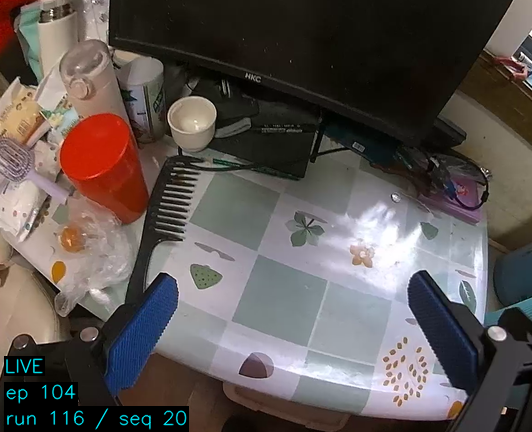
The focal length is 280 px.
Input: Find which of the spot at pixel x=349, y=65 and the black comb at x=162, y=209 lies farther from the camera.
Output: the black comb at x=162, y=209
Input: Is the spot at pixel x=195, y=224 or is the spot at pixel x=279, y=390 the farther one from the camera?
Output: the spot at pixel x=195, y=224
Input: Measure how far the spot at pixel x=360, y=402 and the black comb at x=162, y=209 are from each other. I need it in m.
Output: 0.373 meters
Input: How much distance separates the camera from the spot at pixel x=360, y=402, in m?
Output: 0.294 meters
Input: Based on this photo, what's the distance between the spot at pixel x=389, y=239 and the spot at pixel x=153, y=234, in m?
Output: 0.342 meters
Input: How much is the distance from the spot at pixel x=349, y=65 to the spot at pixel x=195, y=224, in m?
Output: 0.288 meters
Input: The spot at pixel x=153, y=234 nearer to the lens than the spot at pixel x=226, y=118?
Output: yes
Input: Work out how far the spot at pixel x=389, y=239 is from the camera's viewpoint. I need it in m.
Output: 0.401 meters
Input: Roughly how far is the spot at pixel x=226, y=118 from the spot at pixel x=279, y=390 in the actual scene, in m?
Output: 0.391 meters
